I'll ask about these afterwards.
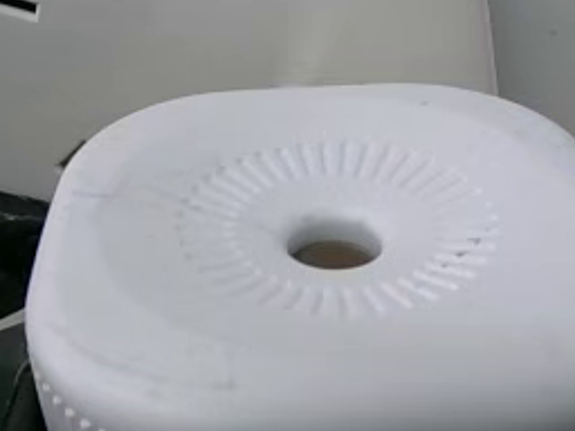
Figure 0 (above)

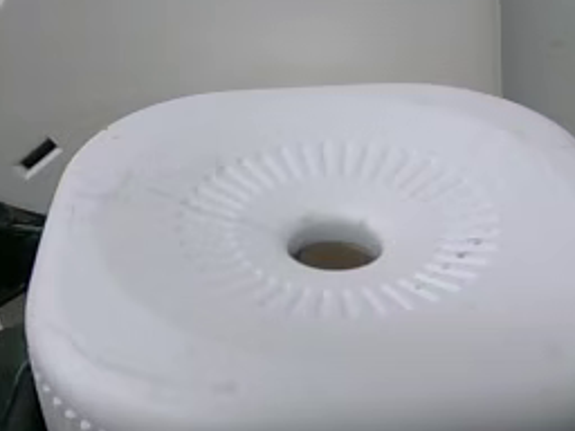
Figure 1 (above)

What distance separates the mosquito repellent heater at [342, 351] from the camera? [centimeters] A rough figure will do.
7 cm

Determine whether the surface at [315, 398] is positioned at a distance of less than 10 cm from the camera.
yes

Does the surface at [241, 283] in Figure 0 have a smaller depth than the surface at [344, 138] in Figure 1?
yes

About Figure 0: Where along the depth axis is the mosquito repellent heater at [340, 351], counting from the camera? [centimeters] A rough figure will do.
7 cm

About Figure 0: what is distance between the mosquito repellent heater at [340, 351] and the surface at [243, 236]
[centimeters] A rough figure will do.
2 cm

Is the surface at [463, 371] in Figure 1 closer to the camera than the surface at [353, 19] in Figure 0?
yes

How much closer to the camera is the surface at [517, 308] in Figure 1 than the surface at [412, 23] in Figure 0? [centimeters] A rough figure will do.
6 cm

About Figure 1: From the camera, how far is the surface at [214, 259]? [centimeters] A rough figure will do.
8 cm

